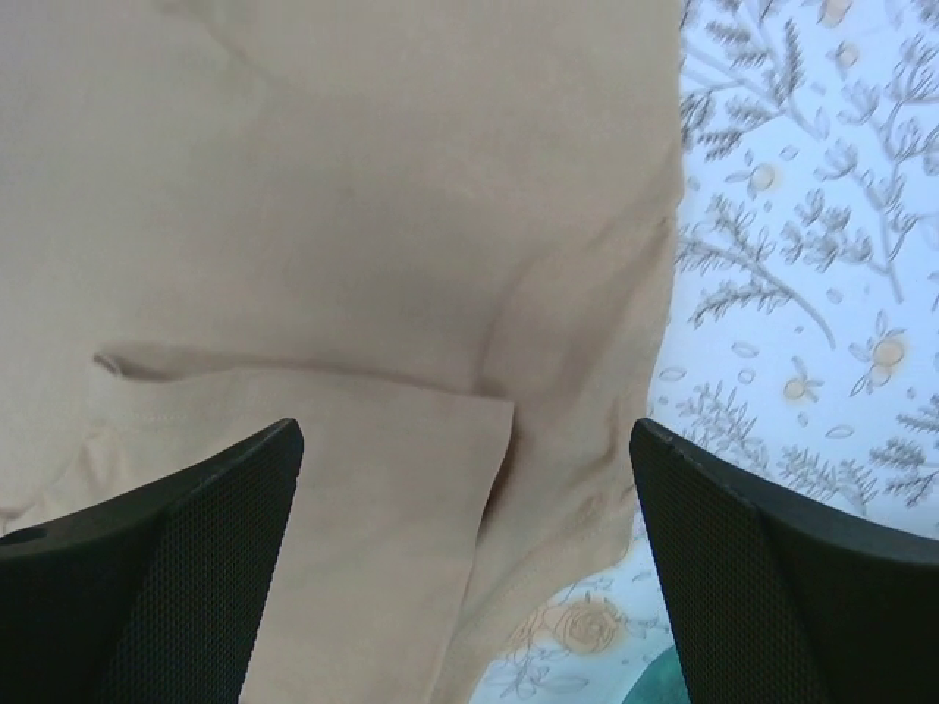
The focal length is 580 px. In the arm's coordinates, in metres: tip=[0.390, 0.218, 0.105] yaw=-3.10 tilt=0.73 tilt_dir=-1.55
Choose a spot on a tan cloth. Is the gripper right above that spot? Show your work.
Tan cloth: at (418, 194)
Spot straight below the gripper: (463, 373)
Gap right in the image ≈ -0.018 m
Gap up in the image ≈ 0.072 m
Image right, in the arm's axes = (cos(yaw), sin(yaw)) = (cos(-3.10), sin(-3.10)) = (-0.999, -0.042)
Image up, in the arm's axes = (-sin(yaw), cos(yaw)) = (0.042, -0.999)
Move = gap right × image right + gap up × image up = -0.018 × (-0.999, -0.042) + 0.072 × (0.042, -0.999) = (0.021, -0.071) m
Goal = tip + move = (0.390, 0.218) + (0.021, -0.071) = (0.411, 0.147) m
Length of the move = √(0.021² + (-0.071)²) = 0.074 m
Lined up (within 0.02 m)? 0.074 ≥ 0.02, so no
